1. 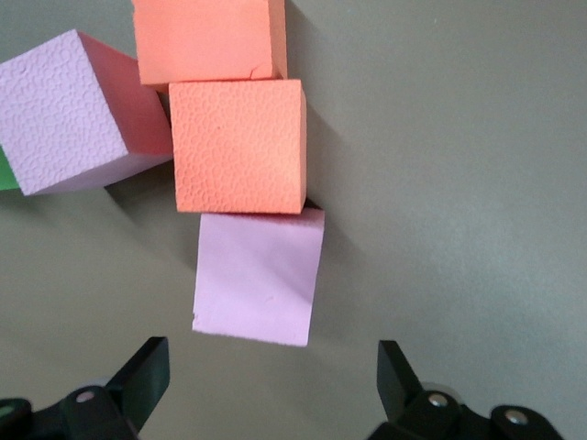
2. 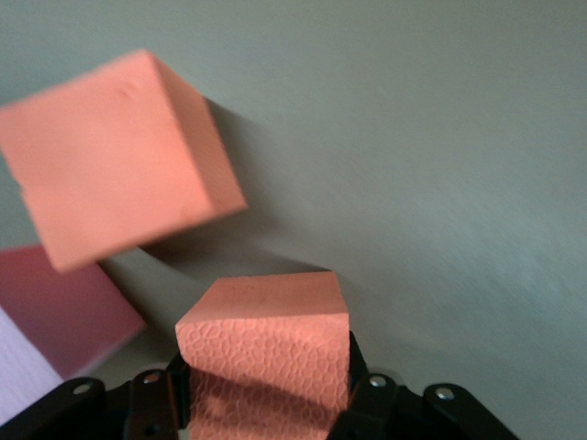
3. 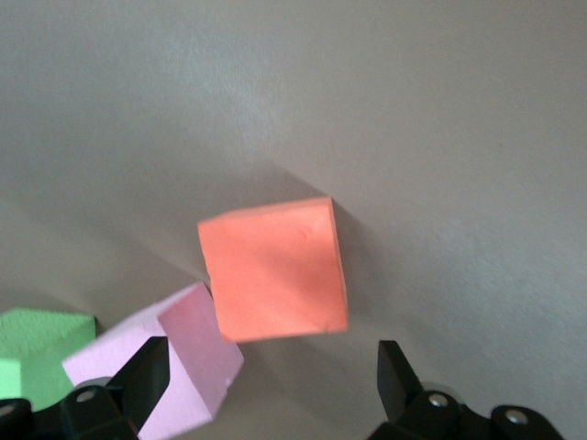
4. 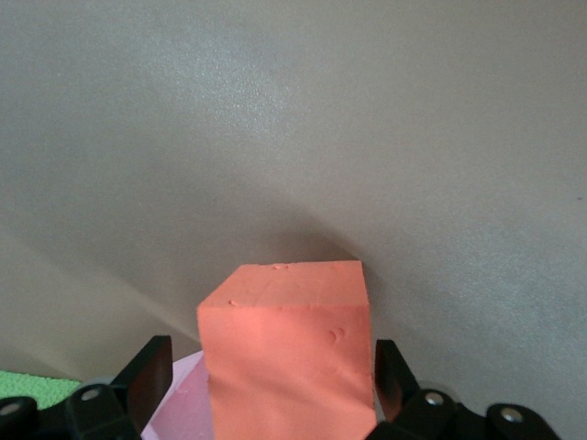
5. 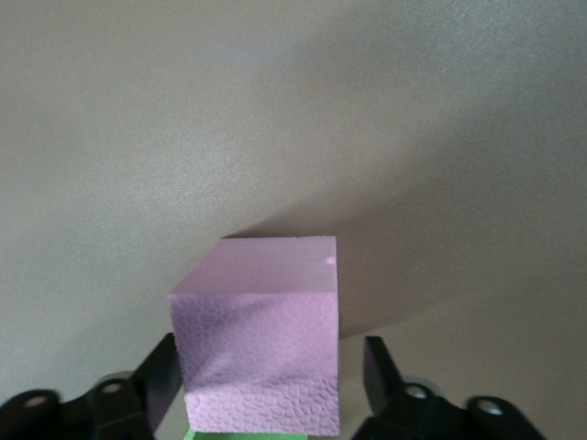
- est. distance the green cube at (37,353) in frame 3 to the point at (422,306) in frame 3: 227 mm
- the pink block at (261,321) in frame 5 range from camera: 123 mm
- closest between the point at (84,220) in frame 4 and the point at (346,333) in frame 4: The point at (346,333) in frame 4
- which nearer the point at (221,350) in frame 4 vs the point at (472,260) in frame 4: The point at (221,350) in frame 4
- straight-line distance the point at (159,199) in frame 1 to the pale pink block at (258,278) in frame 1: 103 mm
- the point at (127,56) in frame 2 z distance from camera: 178 mm
